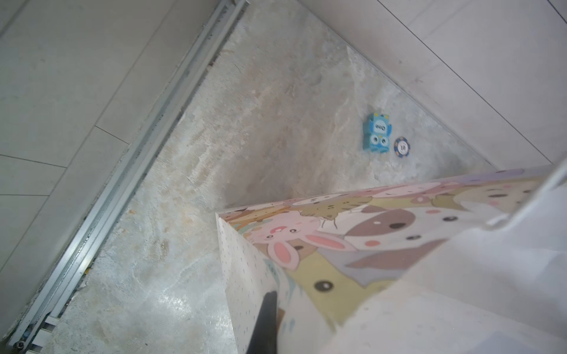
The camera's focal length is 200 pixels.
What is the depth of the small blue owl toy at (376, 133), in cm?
38.3
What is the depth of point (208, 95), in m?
0.33
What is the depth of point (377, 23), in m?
0.42
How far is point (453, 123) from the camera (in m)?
0.48
